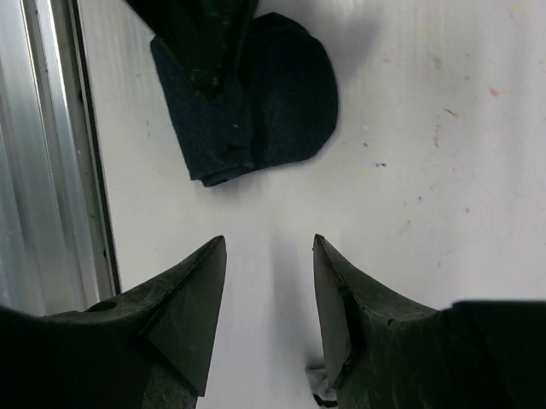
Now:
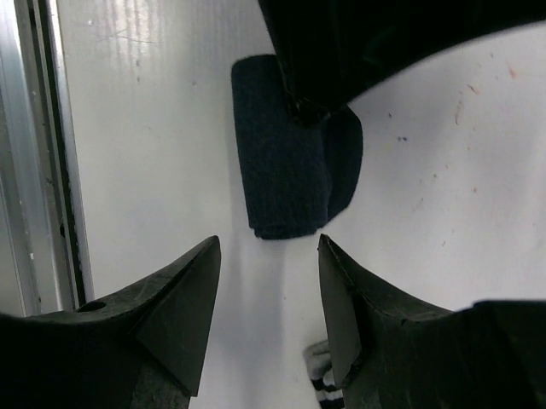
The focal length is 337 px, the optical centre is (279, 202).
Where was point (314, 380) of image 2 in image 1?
[314, 394]
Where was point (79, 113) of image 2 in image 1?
[110, 164]
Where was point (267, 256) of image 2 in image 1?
[262, 276]
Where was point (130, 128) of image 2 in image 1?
[146, 172]
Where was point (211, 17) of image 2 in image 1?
hidden
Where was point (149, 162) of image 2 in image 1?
[161, 198]
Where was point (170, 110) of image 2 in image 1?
[174, 156]
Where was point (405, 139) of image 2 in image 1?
[384, 165]
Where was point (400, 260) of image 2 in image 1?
[392, 281]
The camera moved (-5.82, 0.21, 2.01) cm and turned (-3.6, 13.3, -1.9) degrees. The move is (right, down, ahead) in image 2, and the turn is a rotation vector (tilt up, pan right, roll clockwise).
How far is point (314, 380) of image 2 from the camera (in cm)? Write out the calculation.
Same point in image 1: (314, 394)
Lens distortion: small
With the camera's turn undone = (314, 394) rotated by (3.6, -13.3, 1.9) degrees = (230, 367)
Disparity in x = 230 - 314 = -84 px
Pixels from centre = 230 - 279 = -49 px
Depth = (focal length * move right - pixels from centre * move ahead) / disparity = (337 * (-5.82) - (-49) * 2.01) / (-84) = (-1961.34 - (-98.49)) / (-84) = -1862.85 / (-84) = 22.2 cm
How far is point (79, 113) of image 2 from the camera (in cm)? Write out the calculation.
Same point in image 1: (110, 164)
Lens distortion: small
With the camera's turn undone = (110, 164) rotated by (3.6, -13.3, 1.9) degrees = (-4, 126)
Disparity in x = -4 - 79 = -83 px
Pixels from centre = -4 - 279 = -283 px
Depth = (focal length * move right - pixels from centre * move ahead) / disparity = (337 * (-5.82) - (-283) * 2.01) / (-83) = (-1961.34 - (-568.83)) / (-83) = -1392.51 / (-83) = 16.8 cm
